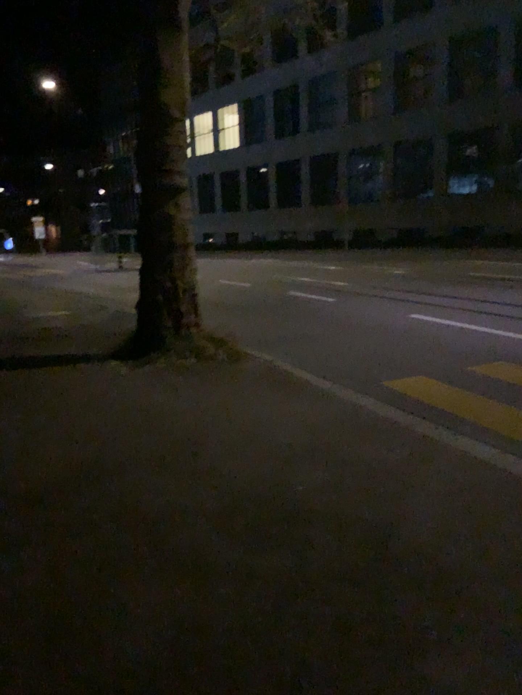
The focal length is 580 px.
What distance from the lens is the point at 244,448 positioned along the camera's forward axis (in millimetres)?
4199

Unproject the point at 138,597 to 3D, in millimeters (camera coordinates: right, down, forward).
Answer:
(-512, 1089, 2461)

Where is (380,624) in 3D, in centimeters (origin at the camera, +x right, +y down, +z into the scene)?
(47, 112, 229)

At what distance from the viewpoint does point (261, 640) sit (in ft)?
7.21

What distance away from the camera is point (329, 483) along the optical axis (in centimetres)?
362

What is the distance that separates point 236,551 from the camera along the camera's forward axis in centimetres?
282

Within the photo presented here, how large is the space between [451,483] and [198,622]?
6.37 feet

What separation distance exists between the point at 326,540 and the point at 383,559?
308 millimetres

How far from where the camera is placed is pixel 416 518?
3154 mm

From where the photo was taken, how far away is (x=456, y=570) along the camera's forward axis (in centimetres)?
265

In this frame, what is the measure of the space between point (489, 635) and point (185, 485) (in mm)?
1907

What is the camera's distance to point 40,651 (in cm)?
214

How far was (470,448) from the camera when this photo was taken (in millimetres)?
4199

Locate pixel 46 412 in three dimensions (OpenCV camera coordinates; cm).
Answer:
(-182, 62, 497)

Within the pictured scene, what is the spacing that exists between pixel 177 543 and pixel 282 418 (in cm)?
207

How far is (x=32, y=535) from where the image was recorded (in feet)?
9.84

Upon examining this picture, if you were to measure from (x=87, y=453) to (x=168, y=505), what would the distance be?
106 cm
